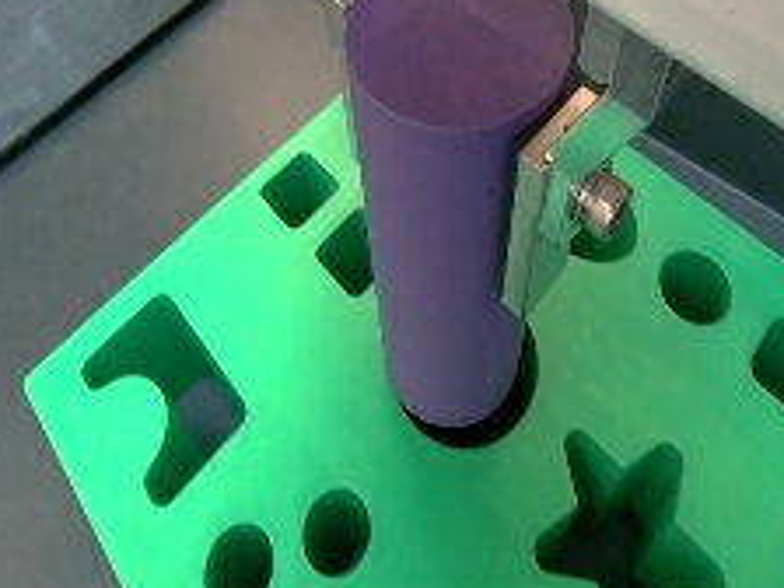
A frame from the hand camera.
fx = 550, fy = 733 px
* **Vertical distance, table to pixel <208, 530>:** 1.9 inches
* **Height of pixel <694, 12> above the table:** 6.9 inches
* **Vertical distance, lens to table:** 8.6 inches
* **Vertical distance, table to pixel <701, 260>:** 1.8 inches
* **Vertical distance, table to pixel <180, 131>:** 0.0 inches
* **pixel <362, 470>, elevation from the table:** 1.9 inches
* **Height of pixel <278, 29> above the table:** 0.0 inches
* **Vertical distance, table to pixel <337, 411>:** 1.9 inches
